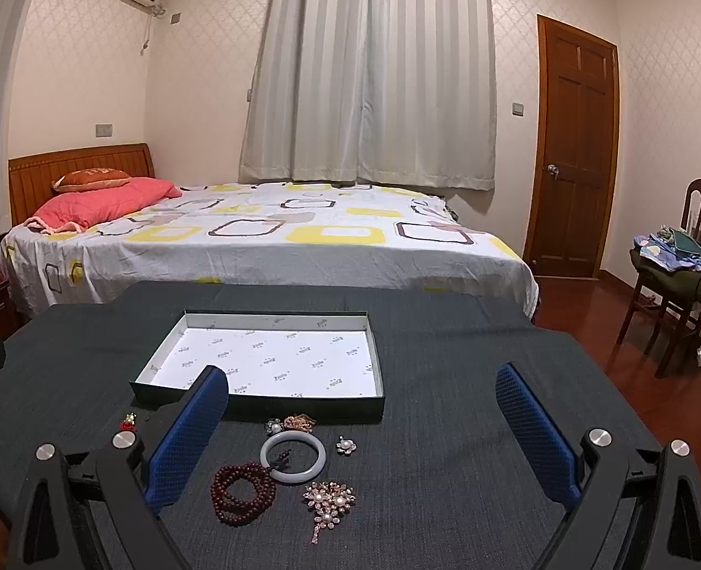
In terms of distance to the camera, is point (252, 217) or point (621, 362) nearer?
point (252, 217)

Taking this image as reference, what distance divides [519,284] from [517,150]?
1665mm

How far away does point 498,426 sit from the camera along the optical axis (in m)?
0.348

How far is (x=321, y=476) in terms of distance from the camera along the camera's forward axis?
293 mm

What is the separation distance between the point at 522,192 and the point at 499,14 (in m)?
1.348

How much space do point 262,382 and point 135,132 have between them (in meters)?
2.448

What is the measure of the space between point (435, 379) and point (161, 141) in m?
2.528

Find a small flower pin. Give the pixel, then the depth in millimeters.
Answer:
(346, 446), 326 millimeters

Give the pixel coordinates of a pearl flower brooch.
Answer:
(328, 503)

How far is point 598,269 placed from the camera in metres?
2.232

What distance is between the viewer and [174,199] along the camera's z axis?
164.1cm

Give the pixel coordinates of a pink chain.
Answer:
[299,422]

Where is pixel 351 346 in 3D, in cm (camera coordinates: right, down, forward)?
(0.1, 9.7, 51.3)

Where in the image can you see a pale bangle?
(293, 457)

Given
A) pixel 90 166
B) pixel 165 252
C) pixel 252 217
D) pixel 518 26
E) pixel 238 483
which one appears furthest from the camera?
pixel 518 26

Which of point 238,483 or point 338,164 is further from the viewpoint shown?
point 338,164

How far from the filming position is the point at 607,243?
2.150 meters

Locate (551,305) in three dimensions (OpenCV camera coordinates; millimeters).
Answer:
(1267, 140, 1826)

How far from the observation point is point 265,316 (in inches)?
21.37

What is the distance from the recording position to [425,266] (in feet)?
2.536

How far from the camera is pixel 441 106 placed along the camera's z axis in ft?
5.975
